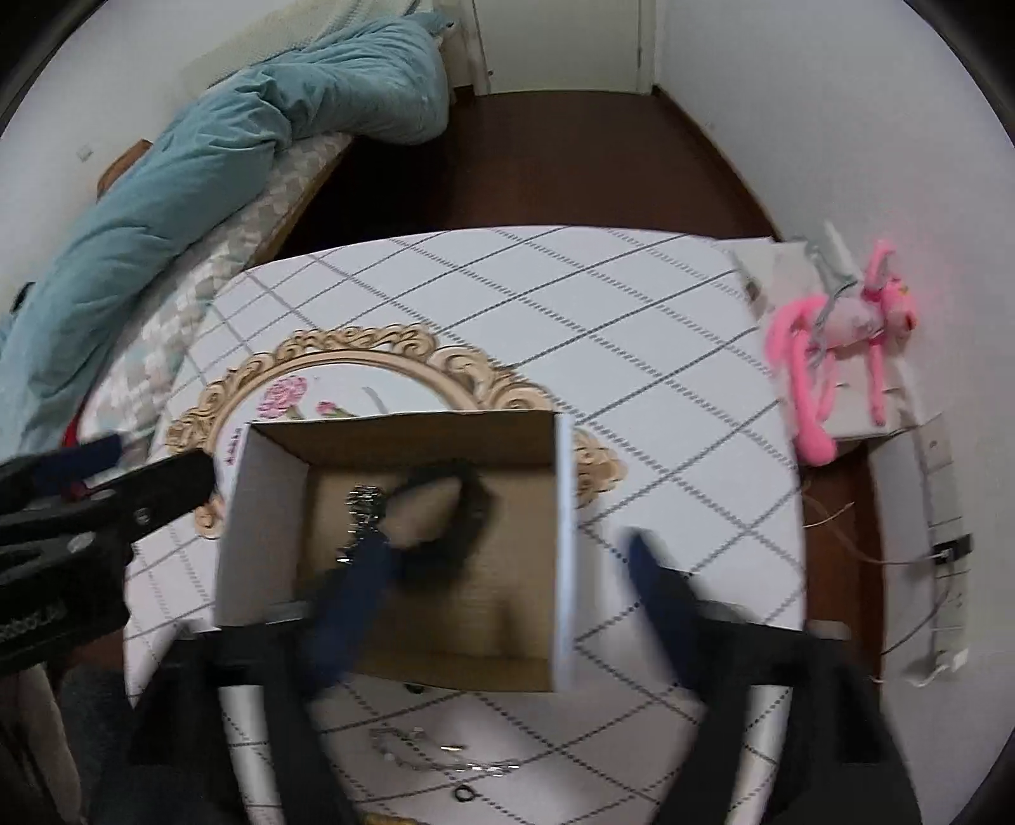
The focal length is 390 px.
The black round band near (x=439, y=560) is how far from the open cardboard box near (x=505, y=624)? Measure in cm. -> 5.4
